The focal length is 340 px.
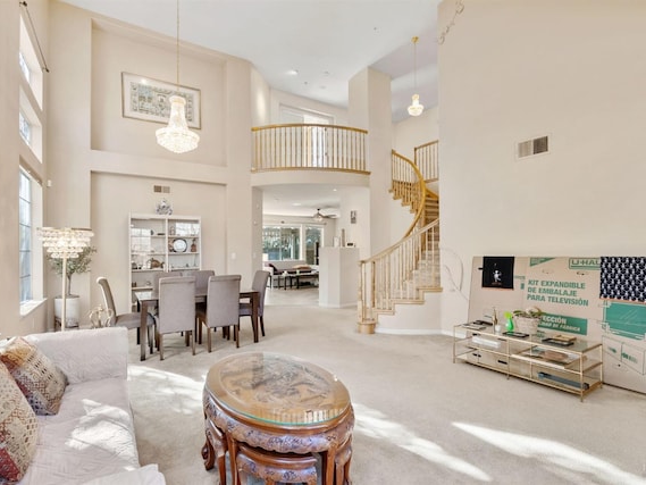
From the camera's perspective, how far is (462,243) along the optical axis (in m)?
4.85

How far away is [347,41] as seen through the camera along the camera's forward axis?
6558 millimetres

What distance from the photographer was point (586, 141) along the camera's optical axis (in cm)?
355

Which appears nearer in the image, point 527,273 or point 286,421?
point 286,421

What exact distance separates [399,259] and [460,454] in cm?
347

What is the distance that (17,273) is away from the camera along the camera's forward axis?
137 inches

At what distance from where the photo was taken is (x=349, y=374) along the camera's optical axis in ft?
11.4

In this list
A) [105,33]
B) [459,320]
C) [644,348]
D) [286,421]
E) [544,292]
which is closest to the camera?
[286,421]

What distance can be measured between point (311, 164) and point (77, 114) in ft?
13.6

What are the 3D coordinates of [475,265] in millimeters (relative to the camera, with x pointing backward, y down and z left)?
(-4522, 303, -2024)

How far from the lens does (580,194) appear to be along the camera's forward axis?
11.8 ft

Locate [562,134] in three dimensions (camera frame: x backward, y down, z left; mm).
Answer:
(-3738, -1184, -2628)

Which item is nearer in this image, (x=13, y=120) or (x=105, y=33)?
(x=13, y=120)

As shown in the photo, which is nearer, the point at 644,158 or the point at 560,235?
the point at 644,158

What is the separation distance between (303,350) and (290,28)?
18.3 feet

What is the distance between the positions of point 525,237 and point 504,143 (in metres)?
1.23

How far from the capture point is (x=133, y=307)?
5.86m

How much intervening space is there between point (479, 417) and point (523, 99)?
11.9 ft

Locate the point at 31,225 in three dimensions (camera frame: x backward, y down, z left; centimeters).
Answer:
(-480, -24, 420)

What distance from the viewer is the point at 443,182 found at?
5.16m

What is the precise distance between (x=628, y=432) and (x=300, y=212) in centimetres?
1106

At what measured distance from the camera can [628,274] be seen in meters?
3.15

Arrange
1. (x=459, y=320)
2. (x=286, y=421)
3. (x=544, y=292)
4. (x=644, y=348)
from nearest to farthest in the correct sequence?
1. (x=286, y=421)
2. (x=644, y=348)
3. (x=544, y=292)
4. (x=459, y=320)
